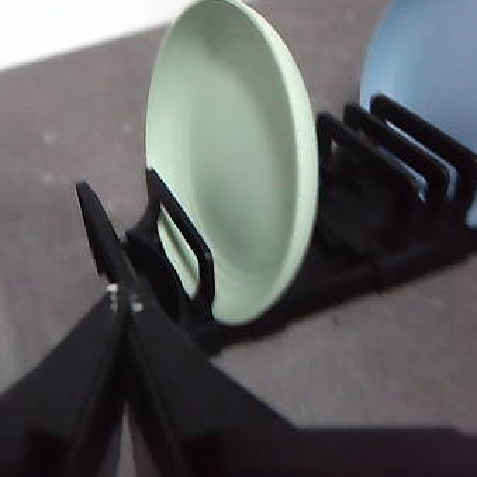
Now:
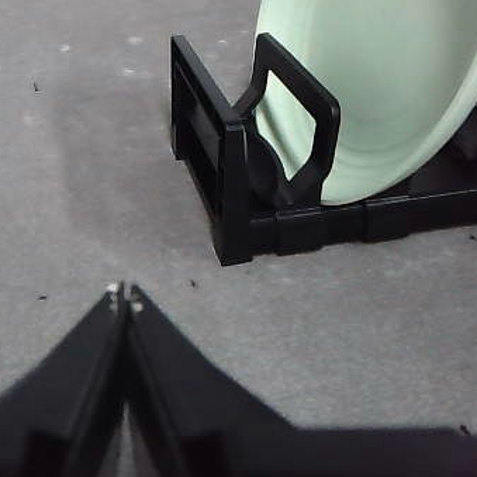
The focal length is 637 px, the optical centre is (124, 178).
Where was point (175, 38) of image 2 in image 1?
[78, 185]
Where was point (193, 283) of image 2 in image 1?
hidden
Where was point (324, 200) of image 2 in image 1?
[216, 320]
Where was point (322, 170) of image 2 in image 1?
[209, 299]
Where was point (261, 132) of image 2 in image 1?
[164, 244]
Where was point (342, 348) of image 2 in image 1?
hidden
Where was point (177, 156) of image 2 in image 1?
[99, 272]
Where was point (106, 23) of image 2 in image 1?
[21, 120]
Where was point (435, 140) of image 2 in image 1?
[280, 287]
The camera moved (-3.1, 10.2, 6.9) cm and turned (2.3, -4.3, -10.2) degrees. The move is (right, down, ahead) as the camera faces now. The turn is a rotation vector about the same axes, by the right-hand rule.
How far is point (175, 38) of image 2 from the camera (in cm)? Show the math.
Match in image 1: (78, 185)
Lens distortion: small
Without the rotation = (78, 185) rotated by (-2.3, 4.3, 10.2) degrees = (123, 206)
Parallax in y = 206 - 38 = 168 px
Pixels from centre = 206 - 178 = 28 px
Depth = (focal length * move down - pixels from centre * move ahead) / parallax = (637 * 10.2 - 28 * 6.9) / 168 = (6497.4 - 193.2) / 168 = 6304.2 / 168 = 37.5 cm
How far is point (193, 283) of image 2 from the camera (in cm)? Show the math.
Match in image 1: hidden, so can't triangulate
Depth by eye: about 31.0 cm
